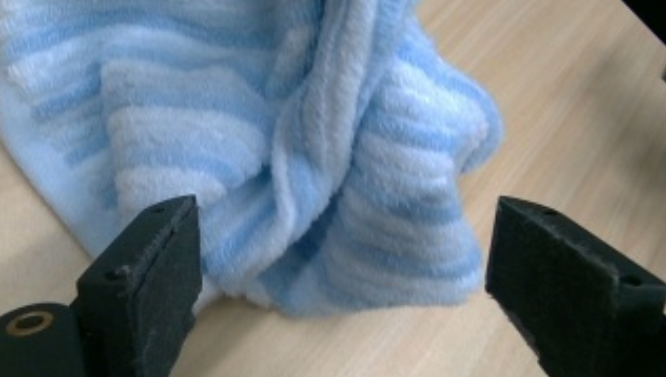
Estimate the camera's range to the towel @ column 281, row 125.
Options: 18 centimetres | 13 centimetres | 9 centimetres | 25 centimetres
13 centimetres
Is point column 641, row 102 at a shallower depth than point column 95, row 72?
Options: No | Yes
No
Estimate the distance between the camera and point column 154, row 270.
Options: 39 centimetres | 13 centimetres | 7 centimetres | 22 centimetres
7 centimetres
